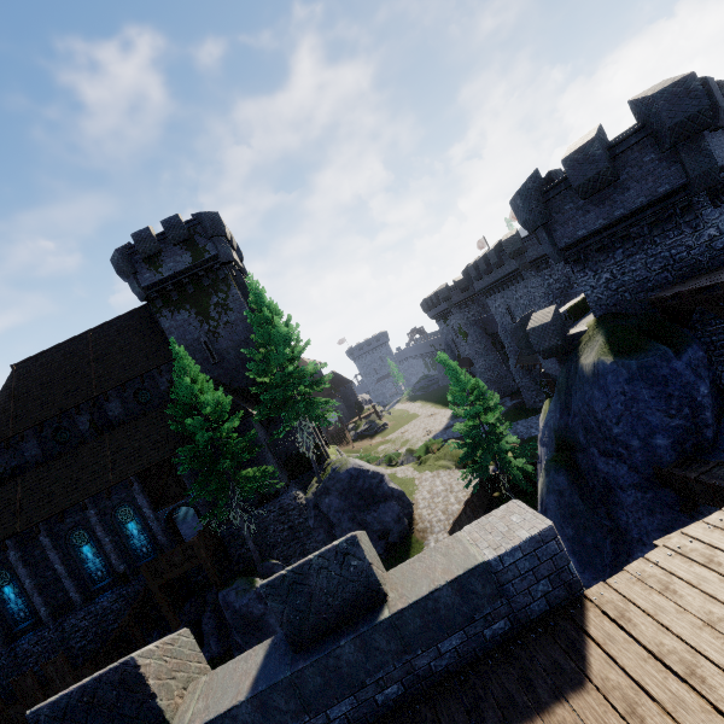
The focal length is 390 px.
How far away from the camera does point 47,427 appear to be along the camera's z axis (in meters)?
27.0

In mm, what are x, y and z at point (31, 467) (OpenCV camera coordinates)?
(-22667, 7295, 26610)

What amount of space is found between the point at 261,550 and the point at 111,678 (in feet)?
71.4

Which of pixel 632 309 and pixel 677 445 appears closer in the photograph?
pixel 677 445

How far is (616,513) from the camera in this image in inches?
584

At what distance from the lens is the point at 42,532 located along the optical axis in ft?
77.1

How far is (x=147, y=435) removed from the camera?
83.0 ft

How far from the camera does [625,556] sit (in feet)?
47.6

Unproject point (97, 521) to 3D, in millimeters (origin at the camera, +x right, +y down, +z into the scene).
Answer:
(-16348, 9908, 23808)

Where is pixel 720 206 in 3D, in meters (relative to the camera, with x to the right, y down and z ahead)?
(13.31, -5.73, 14.30)

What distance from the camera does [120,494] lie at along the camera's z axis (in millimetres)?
24406

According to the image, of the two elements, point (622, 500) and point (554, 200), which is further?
point (554, 200)

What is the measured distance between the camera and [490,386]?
5315 centimetres

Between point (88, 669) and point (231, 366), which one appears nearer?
point (88, 669)

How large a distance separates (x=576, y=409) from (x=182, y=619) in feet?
80.9

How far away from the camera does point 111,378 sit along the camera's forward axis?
2739 centimetres

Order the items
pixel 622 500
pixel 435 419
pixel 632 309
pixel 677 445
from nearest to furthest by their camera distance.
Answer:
pixel 677 445, pixel 622 500, pixel 632 309, pixel 435 419

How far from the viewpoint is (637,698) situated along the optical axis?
3.48m

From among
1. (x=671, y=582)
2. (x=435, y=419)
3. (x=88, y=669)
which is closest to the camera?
(x=671, y=582)

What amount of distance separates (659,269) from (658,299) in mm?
1673

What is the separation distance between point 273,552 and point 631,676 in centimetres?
2404

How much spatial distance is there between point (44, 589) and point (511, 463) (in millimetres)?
29881

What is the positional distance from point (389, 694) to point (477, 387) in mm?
21685
